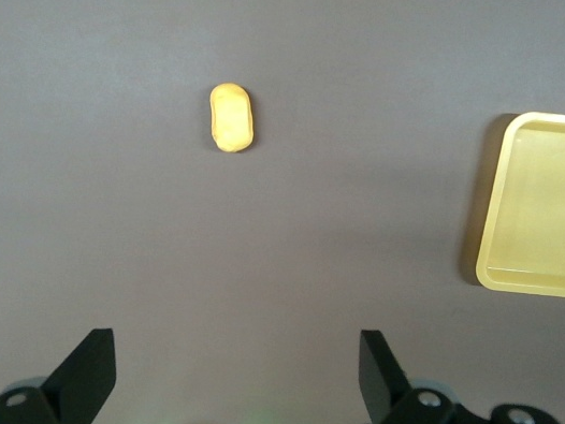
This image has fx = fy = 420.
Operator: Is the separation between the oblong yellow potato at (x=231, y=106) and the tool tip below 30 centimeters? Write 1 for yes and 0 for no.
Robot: 0
